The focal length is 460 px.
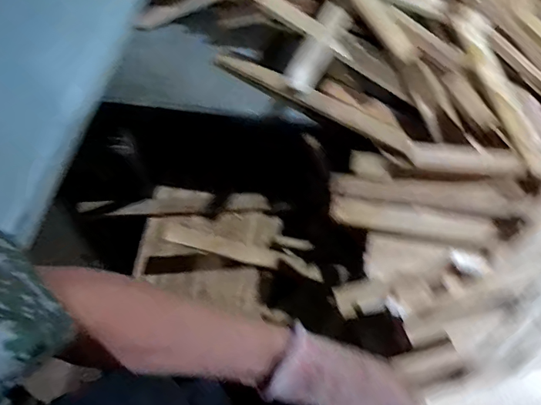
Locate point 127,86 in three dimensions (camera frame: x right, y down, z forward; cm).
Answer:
(-29.7, -24.1, 96.3)

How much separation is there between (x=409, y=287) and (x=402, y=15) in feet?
1.774

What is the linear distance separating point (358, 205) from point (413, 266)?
0.447 feet

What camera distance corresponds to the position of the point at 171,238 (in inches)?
39.75

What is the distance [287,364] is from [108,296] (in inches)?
6.14

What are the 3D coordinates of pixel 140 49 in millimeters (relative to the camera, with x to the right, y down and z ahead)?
(-283, -333, 1009)

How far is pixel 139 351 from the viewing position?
1.252 ft

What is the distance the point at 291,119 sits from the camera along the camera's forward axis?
38.46 inches

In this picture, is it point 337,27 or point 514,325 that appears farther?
point 337,27

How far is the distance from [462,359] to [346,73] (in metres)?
0.606

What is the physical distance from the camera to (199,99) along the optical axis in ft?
3.243

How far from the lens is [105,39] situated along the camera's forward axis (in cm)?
94.8

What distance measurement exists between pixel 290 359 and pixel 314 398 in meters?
0.038

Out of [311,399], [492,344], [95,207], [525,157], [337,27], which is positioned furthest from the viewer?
[95,207]

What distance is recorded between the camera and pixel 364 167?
2.840ft

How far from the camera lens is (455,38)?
36.56 inches

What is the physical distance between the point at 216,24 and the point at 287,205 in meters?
0.464

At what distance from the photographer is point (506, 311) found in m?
0.523

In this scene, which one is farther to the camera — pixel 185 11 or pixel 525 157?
pixel 185 11

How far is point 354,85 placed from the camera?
93.1 cm

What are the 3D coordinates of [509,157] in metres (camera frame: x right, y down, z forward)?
(0.415, -0.078, 0.806)

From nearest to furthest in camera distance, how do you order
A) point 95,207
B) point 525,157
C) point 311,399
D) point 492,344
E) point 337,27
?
1. point 311,399
2. point 492,344
3. point 525,157
4. point 337,27
5. point 95,207
